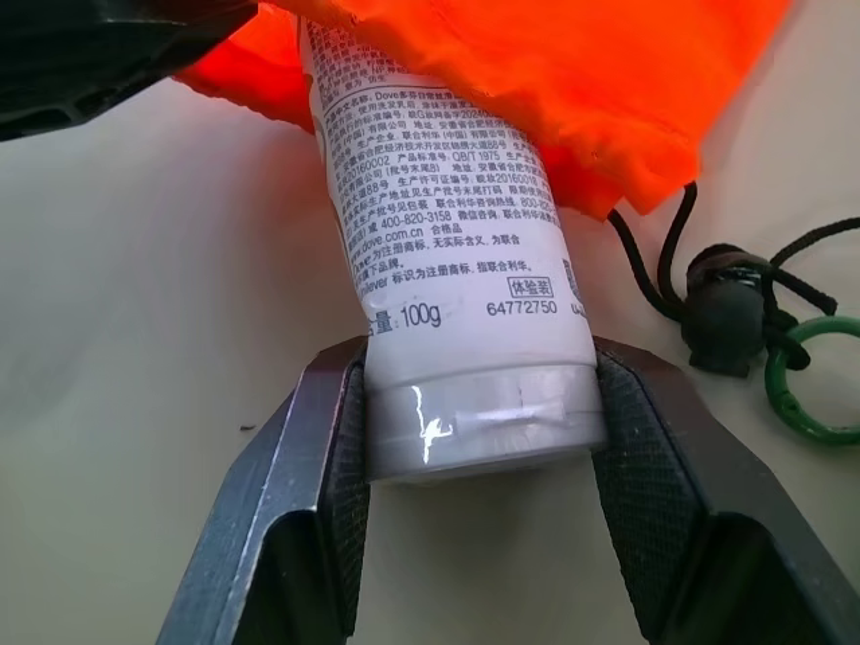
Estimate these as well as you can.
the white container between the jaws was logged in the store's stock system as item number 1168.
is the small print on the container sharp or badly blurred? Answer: fairly sharp, mostly readable
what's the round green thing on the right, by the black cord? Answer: a green plastic-looking ring
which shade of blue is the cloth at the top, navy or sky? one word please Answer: orange
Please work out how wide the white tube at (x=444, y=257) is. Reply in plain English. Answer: About 37 mm.
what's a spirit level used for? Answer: it's used to check whether a surface is perfectly horizontal or vertical.
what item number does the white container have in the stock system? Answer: its item number in the stock system is 1168.
